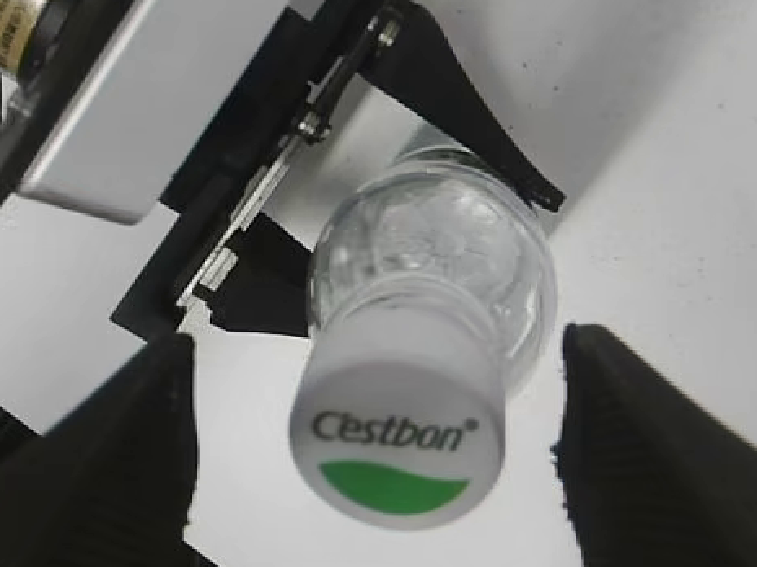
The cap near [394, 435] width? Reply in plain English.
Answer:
The true width of the cap near [394, 435] is 3.0 cm.
